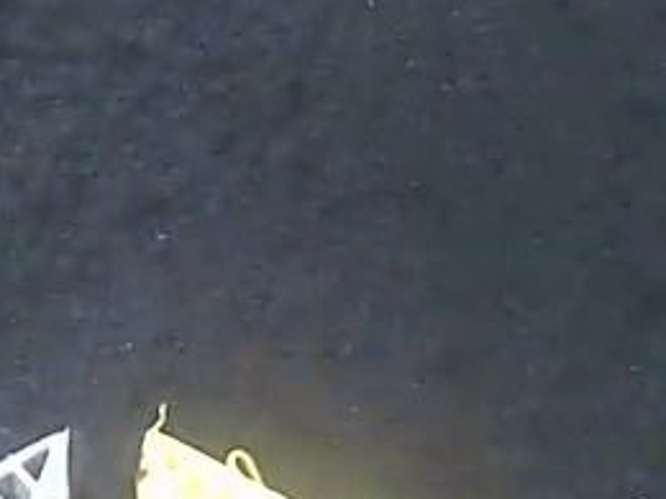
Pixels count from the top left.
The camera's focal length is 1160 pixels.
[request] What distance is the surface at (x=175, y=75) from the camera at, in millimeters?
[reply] The depth is 243 millimeters.
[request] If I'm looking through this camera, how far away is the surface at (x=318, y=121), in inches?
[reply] 9.5 inches from the camera.
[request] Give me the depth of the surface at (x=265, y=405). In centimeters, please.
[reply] About 20.6 centimeters from the camera.
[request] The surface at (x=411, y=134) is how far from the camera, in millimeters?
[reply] Maybe 244 millimeters.
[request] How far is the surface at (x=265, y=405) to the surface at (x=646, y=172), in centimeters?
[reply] Estimated: 9.6 centimeters.
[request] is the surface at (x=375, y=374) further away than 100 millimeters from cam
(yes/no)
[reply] yes
